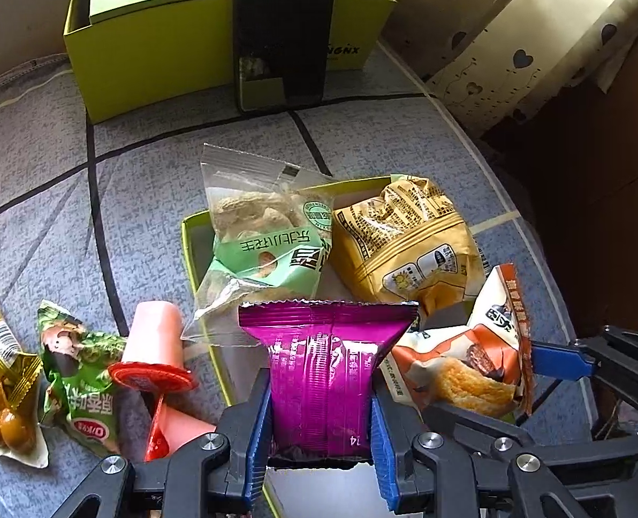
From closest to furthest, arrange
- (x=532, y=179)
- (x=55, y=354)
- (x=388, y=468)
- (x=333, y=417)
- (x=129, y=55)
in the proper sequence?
(x=388, y=468)
(x=333, y=417)
(x=55, y=354)
(x=129, y=55)
(x=532, y=179)

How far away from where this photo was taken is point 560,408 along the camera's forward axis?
0.216 meters

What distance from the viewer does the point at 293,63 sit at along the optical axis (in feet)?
0.750

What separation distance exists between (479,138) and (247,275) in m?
0.892

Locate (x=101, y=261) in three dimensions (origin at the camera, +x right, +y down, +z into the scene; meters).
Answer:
(-0.136, -0.002, 0.175)

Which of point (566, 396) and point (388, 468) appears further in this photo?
point (566, 396)

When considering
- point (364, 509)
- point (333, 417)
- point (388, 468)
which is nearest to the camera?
point (388, 468)

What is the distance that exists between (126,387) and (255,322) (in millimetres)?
106

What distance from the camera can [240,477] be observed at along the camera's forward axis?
6.3 centimetres

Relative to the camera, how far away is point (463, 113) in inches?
26.92

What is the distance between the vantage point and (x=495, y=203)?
0.276 metres

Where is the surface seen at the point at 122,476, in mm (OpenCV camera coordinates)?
(-47, 50, 55)

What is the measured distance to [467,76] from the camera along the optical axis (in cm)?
57.6

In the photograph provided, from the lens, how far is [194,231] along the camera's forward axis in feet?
0.554

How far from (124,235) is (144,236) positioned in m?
0.014

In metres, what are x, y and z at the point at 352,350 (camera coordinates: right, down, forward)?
(0.011, 0.029, 0.101)

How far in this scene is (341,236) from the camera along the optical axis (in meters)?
0.190

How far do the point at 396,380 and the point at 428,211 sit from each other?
87mm

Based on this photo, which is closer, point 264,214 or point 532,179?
point 264,214

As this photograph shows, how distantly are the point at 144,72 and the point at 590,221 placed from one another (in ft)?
2.981

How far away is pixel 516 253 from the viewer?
259mm

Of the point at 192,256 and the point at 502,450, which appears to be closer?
the point at 502,450

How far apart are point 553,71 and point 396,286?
713 mm
